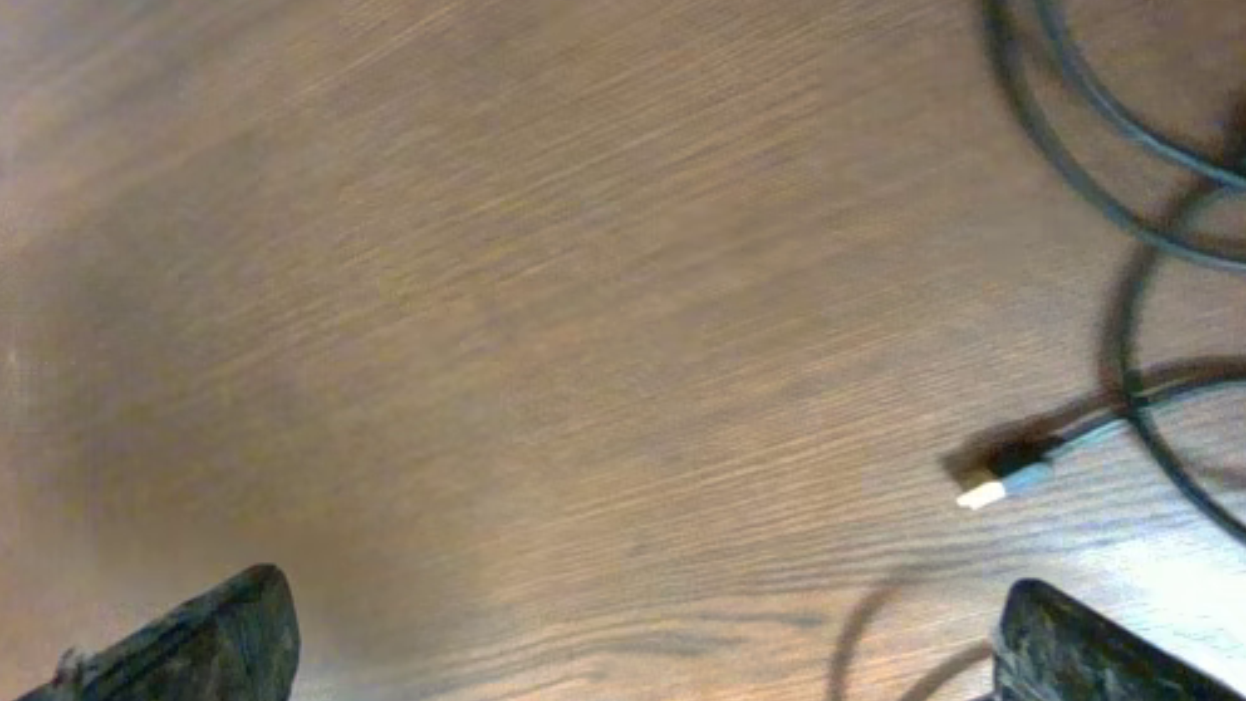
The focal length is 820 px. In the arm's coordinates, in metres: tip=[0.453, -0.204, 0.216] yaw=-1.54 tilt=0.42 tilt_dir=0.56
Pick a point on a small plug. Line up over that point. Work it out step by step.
Small plug: at (1016, 468)
Going straight down, the gripper lands at: (784, 380)
Offset right in the picture ≈ 0.084 m
Offset up in the picture ≈ -0.029 m
Picture right, in the arm's axes = (cos(yaw), sin(yaw)) = (cos(-1.54), sin(-1.54)) = (0.031, -1.000)
Picture up, in the arm's axes = (-sin(yaw), cos(yaw)) = (1.000, 0.031)
Move = offset right × picture right + offset up × picture up = 0.084 × (0.031, -1.000) + (-0.029) × (1.000, 0.031) = (-0.026, -0.085) m
Target = tip + move = (0.453, -0.204) + (-0.026, -0.085) = (0.427, -0.289) m
Distance to move = √((-0.026)² + (-0.085)²) = 0.089 m
Lined up before moving (within 0.02 m)? 0.089 ≥ 0.02, so no
